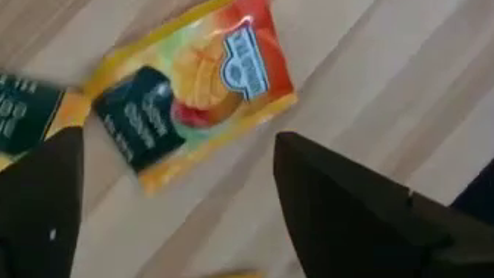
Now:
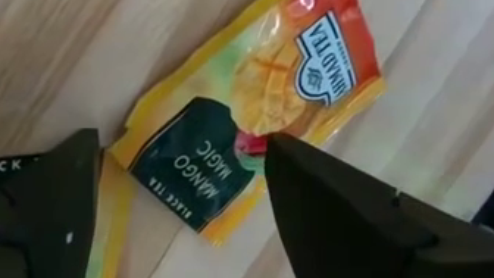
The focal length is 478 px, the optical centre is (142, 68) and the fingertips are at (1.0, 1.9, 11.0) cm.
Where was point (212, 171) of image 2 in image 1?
[152, 126]
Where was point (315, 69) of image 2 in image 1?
[236, 67]
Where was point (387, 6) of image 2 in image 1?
[302, 38]
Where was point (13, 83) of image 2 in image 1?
[27, 22]
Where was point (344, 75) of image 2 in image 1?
[259, 78]
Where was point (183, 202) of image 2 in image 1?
[128, 145]
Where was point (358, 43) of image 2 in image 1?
[270, 56]
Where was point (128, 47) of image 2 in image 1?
[104, 19]
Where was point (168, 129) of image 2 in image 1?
[124, 84]
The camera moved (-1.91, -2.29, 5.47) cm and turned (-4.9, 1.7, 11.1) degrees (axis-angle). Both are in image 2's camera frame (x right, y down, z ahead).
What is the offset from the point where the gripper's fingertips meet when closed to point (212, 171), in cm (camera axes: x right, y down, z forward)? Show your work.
In image 1: (152, 126)
Lens distortion: small
Corrected for the turn = (152, 126) rotated by (4.9, -1.7, -11.1) degrees = (145, 83)
Disparity in y = 83 - 171 = -88 px
Pixels from centre = 83 - 68 = 15 px
Depth = (focal length · move down - pixels from centre · move ahead) / disparity = (478 · (-2.29) - 15 · 5.47) / (-88) = (-1094.62 - 82.05) / (-88) = -1176.67 / (-88) = 13.4 cm
Right of the camera = (x - centre x) · depth / focal length = (212 - 142) · 13.4 / 478 = 2.0 cm
Down from the camera = (y - centre y) · depth / focal length = (171 - 68) · 13.4 / 478 = 2.9 cm
From the fingertips = (right, down, depth) - fingertips = (2.0, 2.9, 13.4) - (1.0, 1.9, 11.0) = (1.0, 1.0, 2.4) cm
If I closed now, would that point be between the fingertips? no
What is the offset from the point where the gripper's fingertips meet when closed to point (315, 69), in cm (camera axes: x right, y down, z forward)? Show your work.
In image 1: (236, 67)
Lens distortion: small
Corrected for the turn = (236, 67) rotated by (4.9, -1.7, -11.1) degrees = (216, 10)
Disparity in x = 216 - 315 = -99 px
Pixels from centre = 216 - 142 = 74 px
Depth = (focal length · move right - pixels from centre · move ahead) / disparity = (478 · (-1.91) - 74 · 5.47) / (-99) = (-912.98 - 404.78) / (-99) = -1317.76 / (-99) = 13.3 cm
Right of the camera = (x - centre x) · depth / focal length = (315 - 142) · 13.3 / 478 = 4.8 cm
Down from the camera = (y - centre y) · depth / focal length = (69 - 68) · 13.3 / 478 = 0.0 cm
From the fingertips = (right, down, depth) - fingertips = (4.8, 0.0, 13.3) - (1.0, 1.9, 11.0) = (3.8, -1.9, 2.3) cm
If I closed now, would that point be between the fingertips? no
